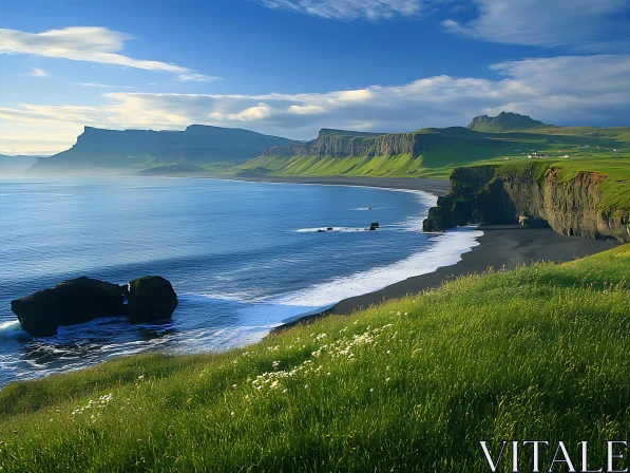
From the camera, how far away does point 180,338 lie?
33.0 metres

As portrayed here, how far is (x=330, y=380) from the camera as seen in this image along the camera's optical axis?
7.34m

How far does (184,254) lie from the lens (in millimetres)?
62666

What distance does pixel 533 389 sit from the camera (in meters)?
6.34

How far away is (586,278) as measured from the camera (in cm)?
1747

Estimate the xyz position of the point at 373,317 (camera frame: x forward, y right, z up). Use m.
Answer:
(14.50, 1.80, -2.49)

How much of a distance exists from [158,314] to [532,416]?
35410 mm

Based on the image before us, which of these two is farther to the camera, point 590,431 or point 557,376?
point 557,376

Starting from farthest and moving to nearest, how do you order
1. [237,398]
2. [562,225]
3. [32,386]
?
[562,225], [32,386], [237,398]

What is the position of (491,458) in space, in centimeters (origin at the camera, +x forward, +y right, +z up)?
(503, 191, -241)

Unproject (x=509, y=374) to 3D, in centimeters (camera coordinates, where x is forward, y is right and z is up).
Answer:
(666, 279, -198)

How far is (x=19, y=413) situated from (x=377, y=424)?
769 inches

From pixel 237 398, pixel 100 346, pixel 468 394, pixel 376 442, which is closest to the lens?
pixel 376 442

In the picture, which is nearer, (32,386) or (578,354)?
(578,354)

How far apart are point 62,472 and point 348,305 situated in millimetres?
32651

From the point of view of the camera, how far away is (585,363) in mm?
7044

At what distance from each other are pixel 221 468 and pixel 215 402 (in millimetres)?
3166

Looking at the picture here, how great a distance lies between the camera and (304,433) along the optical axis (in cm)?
563

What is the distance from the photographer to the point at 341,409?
612 cm

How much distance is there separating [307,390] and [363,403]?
0.97 meters

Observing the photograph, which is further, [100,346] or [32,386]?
[100,346]

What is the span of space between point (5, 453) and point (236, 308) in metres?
32.6

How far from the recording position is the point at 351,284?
150 feet
